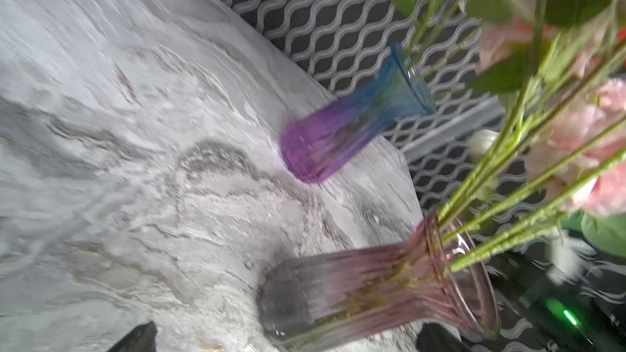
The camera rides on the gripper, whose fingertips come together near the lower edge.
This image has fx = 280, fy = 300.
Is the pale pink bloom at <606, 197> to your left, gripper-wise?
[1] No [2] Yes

1

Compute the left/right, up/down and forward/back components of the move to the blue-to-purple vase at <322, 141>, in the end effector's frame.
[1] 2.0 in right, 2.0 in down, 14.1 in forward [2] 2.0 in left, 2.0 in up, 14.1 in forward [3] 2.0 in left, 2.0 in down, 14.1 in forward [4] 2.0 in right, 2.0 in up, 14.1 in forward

1

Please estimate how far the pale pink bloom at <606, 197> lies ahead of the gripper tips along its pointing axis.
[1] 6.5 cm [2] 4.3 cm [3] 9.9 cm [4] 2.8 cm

3

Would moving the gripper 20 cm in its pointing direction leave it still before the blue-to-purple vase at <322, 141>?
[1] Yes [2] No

1

